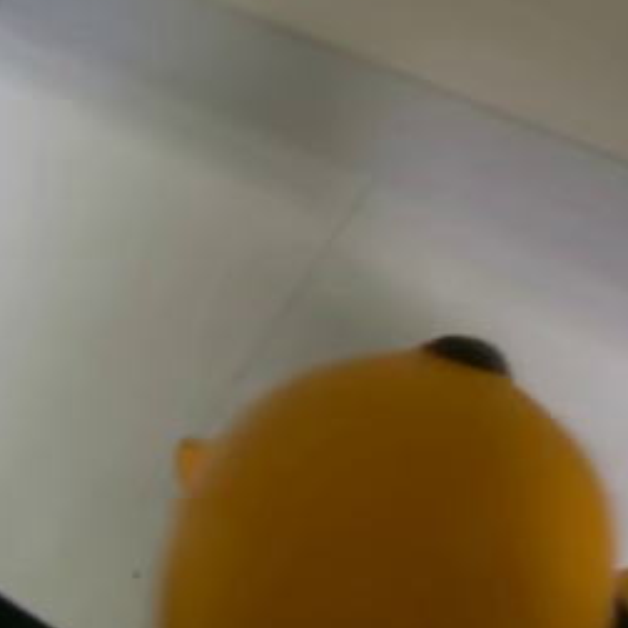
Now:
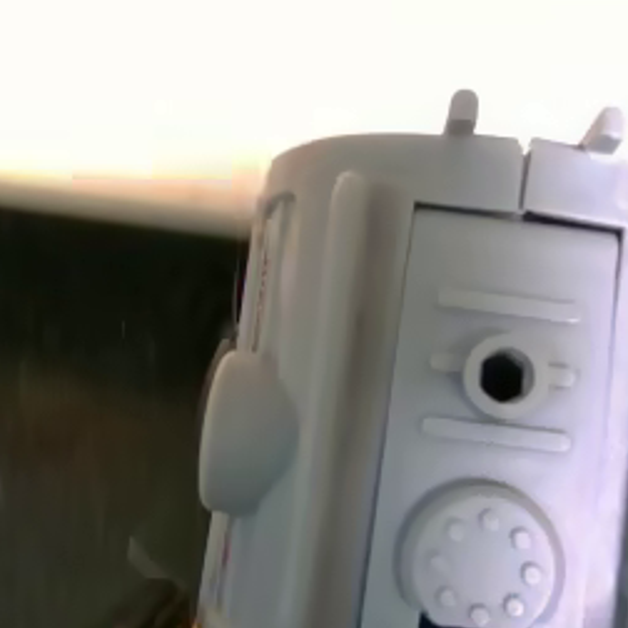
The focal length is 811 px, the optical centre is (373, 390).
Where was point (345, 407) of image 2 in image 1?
moved
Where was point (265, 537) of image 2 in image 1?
moved
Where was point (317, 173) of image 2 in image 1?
moved
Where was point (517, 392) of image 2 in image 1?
moved
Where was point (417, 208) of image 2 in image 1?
moved
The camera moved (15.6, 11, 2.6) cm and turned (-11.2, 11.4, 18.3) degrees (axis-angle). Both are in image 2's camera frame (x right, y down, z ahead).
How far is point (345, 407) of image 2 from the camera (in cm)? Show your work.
Same point in image 1: it moved, so can't triangulate
Estimated depth: about 7.2 cm
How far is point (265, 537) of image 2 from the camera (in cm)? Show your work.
Same point in image 1: it moved, so can't triangulate
Estimated depth: about 7.4 cm
